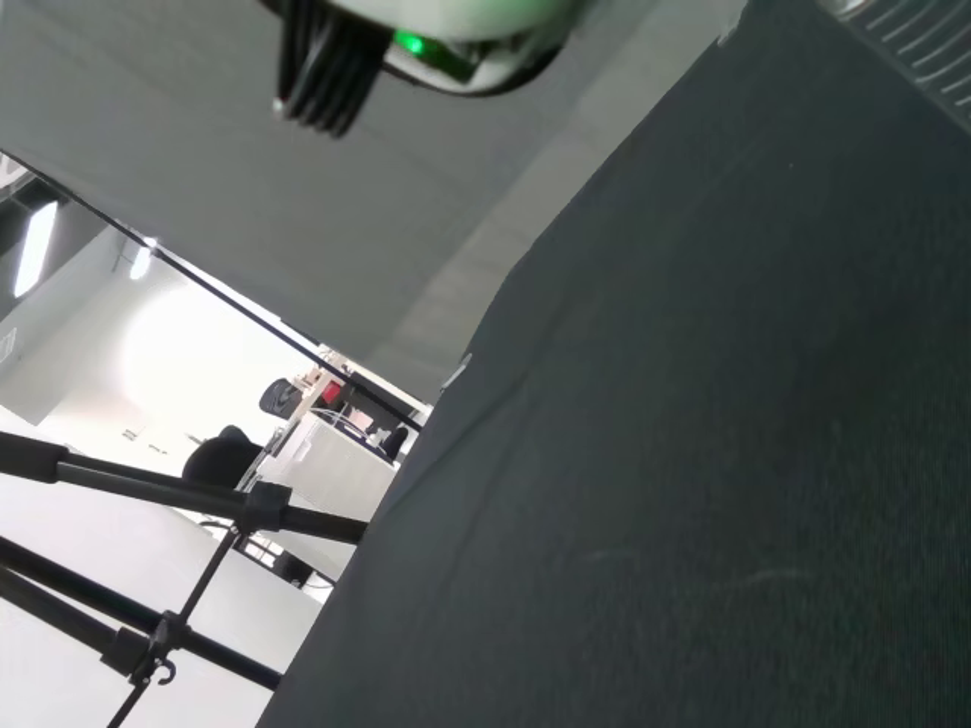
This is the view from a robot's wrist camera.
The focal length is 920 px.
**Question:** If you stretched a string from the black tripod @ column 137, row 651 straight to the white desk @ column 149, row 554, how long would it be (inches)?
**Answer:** around 55.5 inches

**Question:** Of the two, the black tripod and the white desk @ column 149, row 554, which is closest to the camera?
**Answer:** the black tripod

